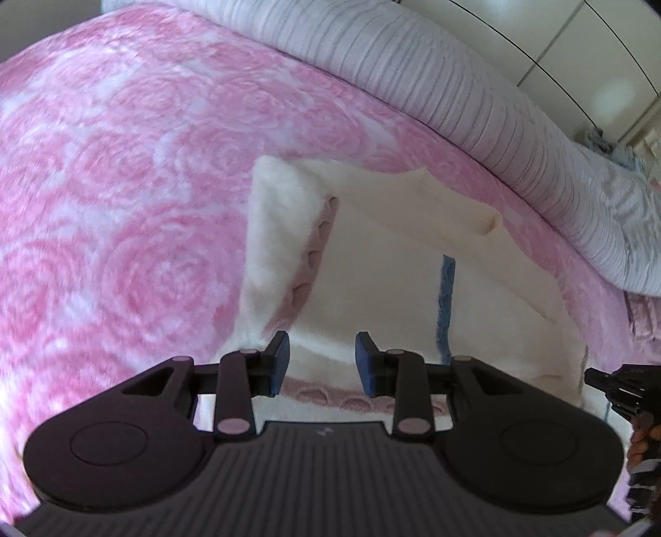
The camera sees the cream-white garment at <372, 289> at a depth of 0.256 m.
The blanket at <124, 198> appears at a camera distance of 0.221 m.
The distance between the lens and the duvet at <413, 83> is 0.424 m.
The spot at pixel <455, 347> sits 0.261 m from the camera.
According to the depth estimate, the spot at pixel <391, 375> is 0.102 m from the camera.
